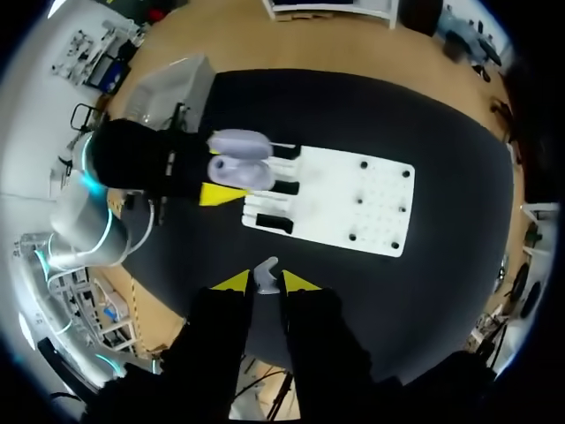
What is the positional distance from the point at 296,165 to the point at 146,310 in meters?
2.25

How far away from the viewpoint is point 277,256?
0.33m

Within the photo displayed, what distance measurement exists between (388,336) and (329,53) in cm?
159.6

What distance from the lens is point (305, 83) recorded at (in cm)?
31.8

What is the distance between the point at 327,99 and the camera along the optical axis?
305mm

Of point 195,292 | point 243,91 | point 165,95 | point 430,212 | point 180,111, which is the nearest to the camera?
point 180,111

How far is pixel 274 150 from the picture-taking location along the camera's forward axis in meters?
0.31

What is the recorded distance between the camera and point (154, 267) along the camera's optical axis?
44.3cm

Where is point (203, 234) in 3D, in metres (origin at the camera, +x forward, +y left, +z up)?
(0.381, 0.147, -0.062)

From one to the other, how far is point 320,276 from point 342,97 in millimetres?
337

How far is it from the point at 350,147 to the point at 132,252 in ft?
2.22

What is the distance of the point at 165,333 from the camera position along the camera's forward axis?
1.43 metres

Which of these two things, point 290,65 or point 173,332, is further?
point 173,332

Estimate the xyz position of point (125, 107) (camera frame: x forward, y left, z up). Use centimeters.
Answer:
(40.4, 47.7, 32.1)

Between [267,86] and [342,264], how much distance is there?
38.5 cm

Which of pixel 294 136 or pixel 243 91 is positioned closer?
pixel 294 136

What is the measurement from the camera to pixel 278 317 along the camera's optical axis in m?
0.33

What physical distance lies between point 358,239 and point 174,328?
1.93 metres

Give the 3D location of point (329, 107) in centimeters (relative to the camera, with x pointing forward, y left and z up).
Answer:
(30.4, -10.8, 18.4)

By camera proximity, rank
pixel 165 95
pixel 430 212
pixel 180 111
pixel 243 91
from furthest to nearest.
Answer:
pixel 165 95, pixel 243 91, pixel 430 212, pixel 180 111

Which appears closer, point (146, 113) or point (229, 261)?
point (229, 261)

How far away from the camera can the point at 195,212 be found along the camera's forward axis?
388 mm

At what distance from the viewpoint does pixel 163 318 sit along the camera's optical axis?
141.0 cm
